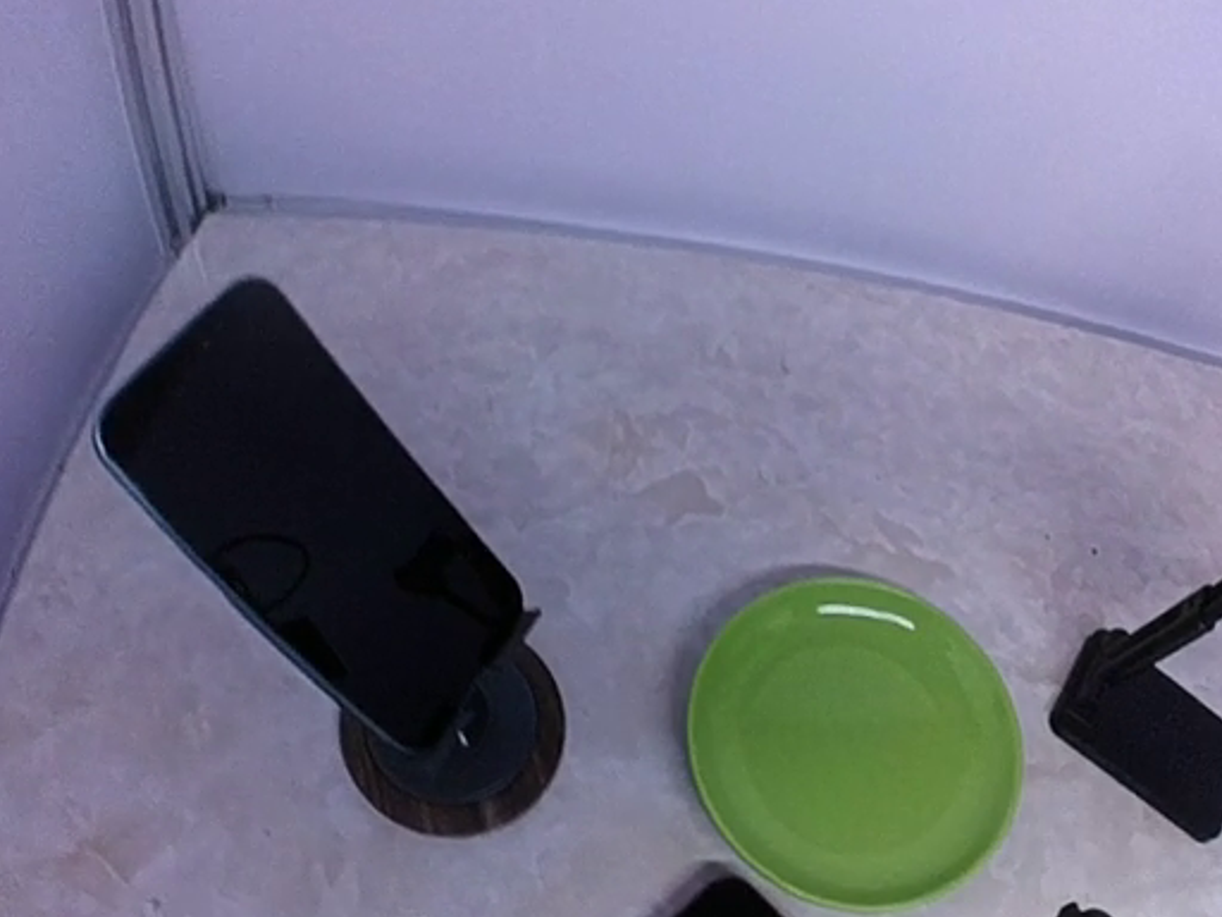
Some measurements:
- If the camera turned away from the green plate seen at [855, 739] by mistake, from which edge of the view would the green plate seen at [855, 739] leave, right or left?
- Right.
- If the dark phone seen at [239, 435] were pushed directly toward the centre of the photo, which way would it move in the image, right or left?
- Right.
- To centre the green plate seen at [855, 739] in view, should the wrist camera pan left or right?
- Right.
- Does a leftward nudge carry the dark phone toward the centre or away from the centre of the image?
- Away from the centre.
